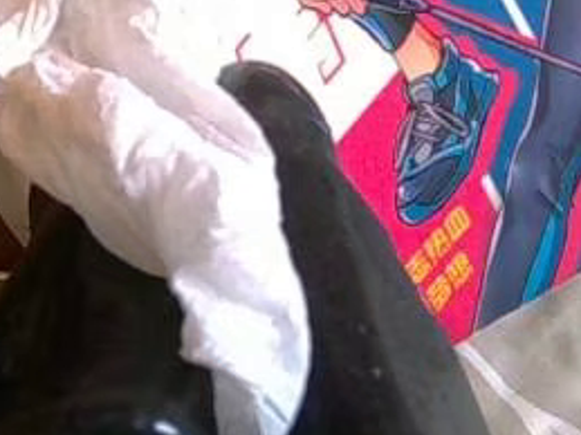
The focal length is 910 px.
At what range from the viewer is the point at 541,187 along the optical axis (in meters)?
0.226

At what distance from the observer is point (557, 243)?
22.9cm

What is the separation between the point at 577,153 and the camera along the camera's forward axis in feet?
0.743

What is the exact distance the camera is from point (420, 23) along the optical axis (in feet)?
0.712

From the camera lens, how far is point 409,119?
0.722ft

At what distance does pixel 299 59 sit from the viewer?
0.213 meters

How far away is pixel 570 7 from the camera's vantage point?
22.2cm

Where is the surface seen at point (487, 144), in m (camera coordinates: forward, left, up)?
(0.224, -0.046, 0.017)

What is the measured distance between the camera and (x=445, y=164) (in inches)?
8.77

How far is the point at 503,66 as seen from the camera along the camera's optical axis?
0.726ft
